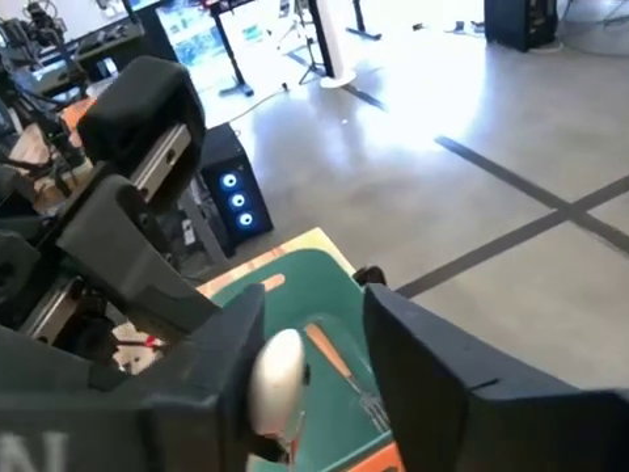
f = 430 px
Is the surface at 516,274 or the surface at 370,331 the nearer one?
surface at 370,331

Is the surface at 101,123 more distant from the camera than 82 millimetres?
yes

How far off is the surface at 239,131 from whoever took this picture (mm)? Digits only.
3530

